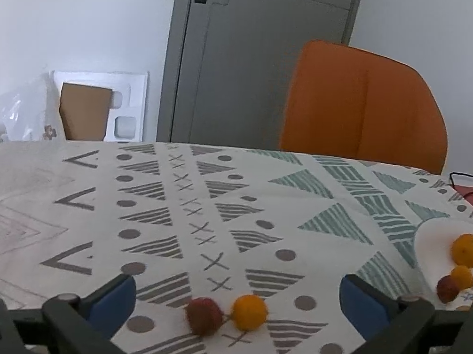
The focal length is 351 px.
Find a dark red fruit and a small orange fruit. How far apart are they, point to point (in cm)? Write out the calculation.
Dark red fruit: pixel (203, 315), depth ≈ 21.2 cm
Small orange fruit: pixel (250, 312), depth ≈ 22.2 cm
Difference in the image plane ≈ 3.0 cm
Depth difference = 22.2 − 21.2 = 1.0 cm
Distance = √(difference in the image plane² + depth difference²) = √(3.0² + 1.0²) = 3.2 cm
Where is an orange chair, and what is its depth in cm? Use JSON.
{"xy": [364, 107], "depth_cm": 77.5}
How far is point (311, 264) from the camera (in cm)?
29.2
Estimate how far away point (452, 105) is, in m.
1.009
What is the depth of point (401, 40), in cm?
123.4
